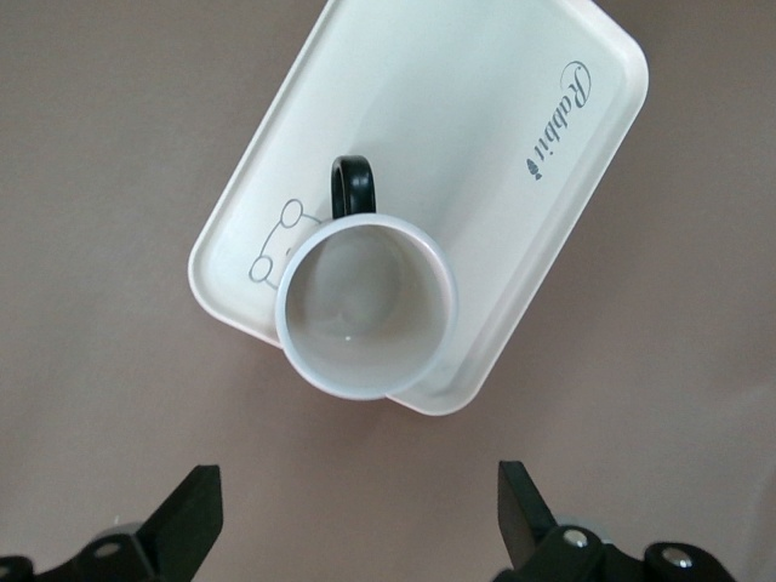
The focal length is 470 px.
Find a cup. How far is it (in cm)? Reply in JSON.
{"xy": [367, 294], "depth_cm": 32.4}
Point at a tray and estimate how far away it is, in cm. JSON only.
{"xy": [489, 112], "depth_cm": 32.5}
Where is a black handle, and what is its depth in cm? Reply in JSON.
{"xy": [352, 172], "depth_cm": 25.1}
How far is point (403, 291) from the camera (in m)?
0.32
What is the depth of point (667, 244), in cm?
38.1
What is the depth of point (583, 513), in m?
0.41
